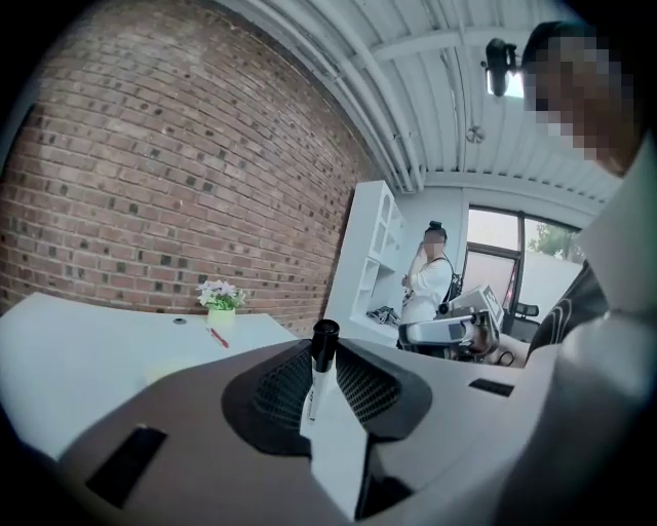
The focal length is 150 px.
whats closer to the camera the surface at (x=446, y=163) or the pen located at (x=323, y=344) The pen located at (x=323, y=344) is closer.
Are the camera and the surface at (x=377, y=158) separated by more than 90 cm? Yep.
